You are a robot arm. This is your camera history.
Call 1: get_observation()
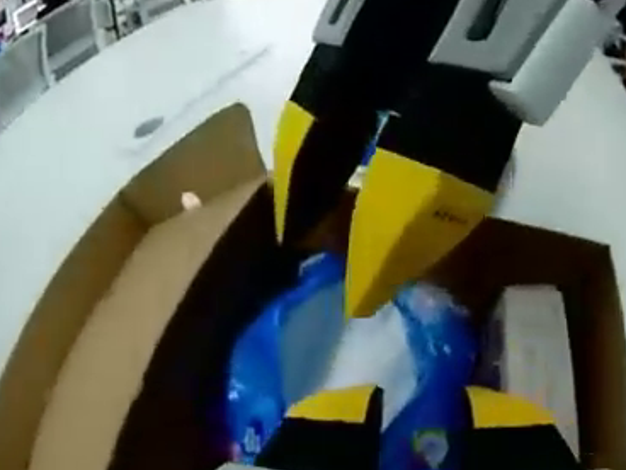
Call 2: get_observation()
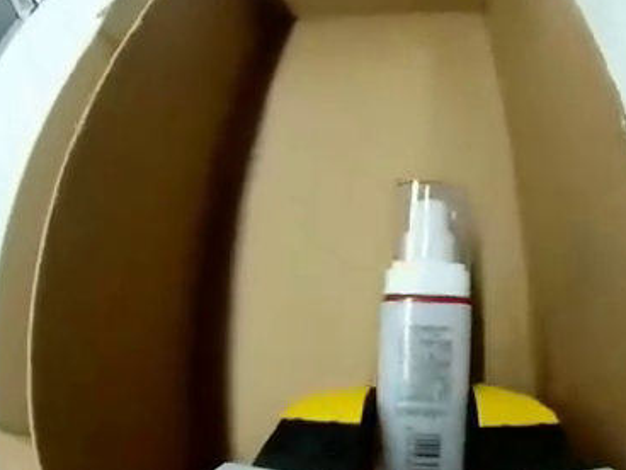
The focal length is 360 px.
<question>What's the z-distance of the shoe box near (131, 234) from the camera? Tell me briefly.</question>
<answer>The camera is 122 mm from the shoe box near (131, 234).</answer>
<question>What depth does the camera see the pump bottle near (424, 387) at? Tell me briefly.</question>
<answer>Maybe 89 mm.</answer>
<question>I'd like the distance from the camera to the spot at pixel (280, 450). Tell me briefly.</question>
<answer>I'd say 73 mm.</answer>
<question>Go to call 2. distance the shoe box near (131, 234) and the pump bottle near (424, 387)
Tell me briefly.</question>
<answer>Around 110 mm, point to point.</answer>
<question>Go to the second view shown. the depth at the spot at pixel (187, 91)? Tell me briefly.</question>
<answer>About 148 mm from the camera.</answer>
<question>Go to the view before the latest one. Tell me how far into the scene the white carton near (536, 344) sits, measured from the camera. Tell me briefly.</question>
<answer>I'd estimate 113 mm.</answer>
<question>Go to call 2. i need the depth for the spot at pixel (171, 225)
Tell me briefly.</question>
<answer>About 143 mm from the camera.</answer>
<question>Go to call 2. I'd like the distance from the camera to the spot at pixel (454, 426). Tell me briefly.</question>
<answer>I'd estimate 83 mm.</answer>
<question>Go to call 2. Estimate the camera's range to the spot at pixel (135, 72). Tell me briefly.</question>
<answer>It's 117 mm away.</answer>
